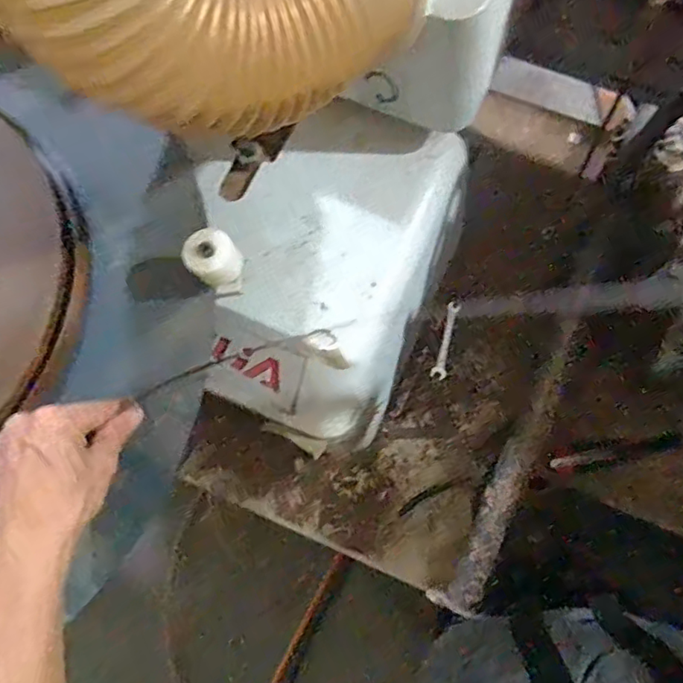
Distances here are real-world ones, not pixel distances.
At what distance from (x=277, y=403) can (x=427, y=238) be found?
0.23m

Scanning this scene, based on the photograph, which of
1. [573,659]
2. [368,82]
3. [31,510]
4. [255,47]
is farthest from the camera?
[368,82]

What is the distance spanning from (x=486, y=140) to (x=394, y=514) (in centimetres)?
56.8

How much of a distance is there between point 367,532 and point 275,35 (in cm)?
61.9

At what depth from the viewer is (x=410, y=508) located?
769 millimetres

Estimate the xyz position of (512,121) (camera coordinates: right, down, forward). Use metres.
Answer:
(0.266, -0.339, 0.851)

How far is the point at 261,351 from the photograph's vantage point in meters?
0.58

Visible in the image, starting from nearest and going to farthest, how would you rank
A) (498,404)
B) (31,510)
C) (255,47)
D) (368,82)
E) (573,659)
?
(255,47)
(31,510)
(573,659)
(368,82)
(498,404)

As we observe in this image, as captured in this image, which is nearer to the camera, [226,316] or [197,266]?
[197,266]

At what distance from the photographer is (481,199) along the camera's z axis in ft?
2.79

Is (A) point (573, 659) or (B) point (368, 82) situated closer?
(A) point (573, 659)

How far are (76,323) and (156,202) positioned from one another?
13.6 cm

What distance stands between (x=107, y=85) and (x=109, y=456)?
0.841 ft

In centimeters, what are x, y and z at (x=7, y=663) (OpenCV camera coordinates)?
(-18.2, 18.0, 34.2)

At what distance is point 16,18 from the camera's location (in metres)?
0.29

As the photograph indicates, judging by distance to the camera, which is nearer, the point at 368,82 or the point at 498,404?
the point at 368,82

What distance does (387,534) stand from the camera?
2.506 feet

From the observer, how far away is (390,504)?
0.77 metres

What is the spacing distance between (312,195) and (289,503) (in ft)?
1.38

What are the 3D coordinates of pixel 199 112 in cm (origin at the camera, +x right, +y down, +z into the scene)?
(-7.7, -12.9, 33.8)

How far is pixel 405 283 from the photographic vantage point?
59.6 centimetres

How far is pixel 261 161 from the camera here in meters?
0.61

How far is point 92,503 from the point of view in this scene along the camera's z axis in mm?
415
